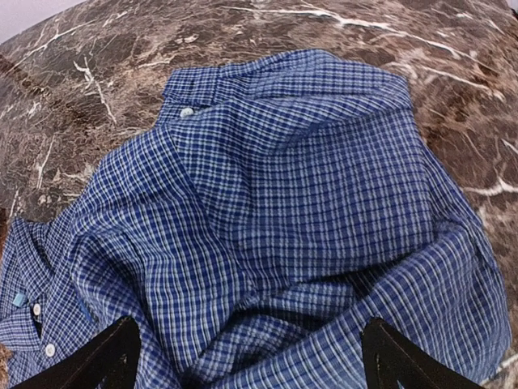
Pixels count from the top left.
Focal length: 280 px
(1) Which half of a non-mirrored copy of this photo contains the white button near (x=51, y=348), left or right?
Solution: left
(2) After mirroring the image top-to-bottom, on which side of the gripper, left or right, would the white button near (x=51, y=348) sit?
Solution: left
